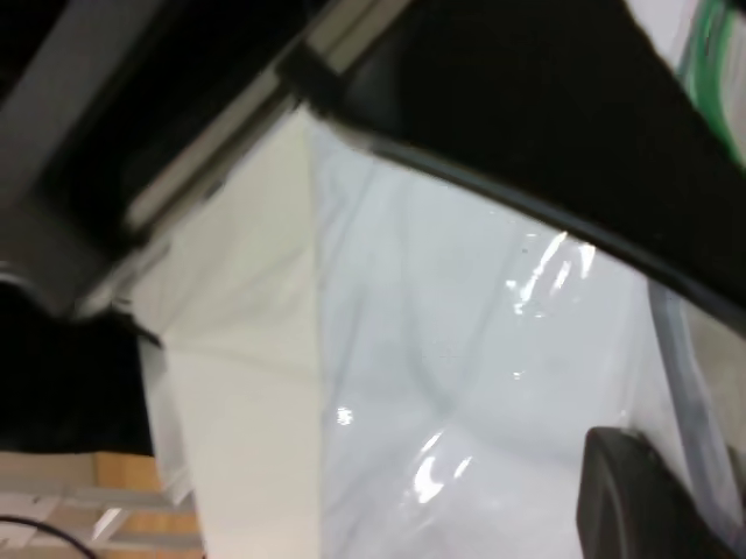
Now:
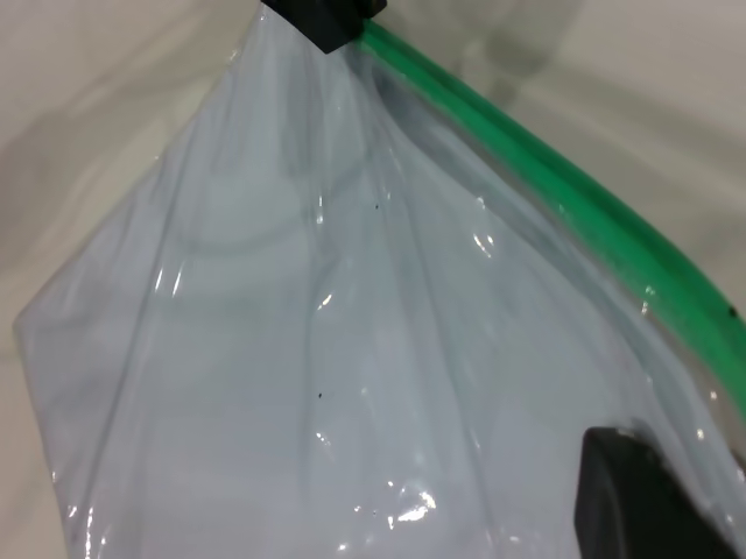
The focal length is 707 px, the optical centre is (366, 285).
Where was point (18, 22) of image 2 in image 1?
out of view
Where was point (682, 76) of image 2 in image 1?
out of view
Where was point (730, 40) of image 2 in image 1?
out of view
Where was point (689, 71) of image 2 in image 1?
out of view
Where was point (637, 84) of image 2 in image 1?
out of view
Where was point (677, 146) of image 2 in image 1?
out of view
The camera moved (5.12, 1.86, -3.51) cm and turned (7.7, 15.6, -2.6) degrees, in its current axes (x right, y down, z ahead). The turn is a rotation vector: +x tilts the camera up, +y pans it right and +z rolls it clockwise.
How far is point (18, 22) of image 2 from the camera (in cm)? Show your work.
Same point in image 1: out of view, so can't triangulate
Depth by eye ≈ 48.9 cm
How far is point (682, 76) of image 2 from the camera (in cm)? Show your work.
Same point in image 1: out of view, so can't triangulate
Depth by eye ≈ 20.4 cm
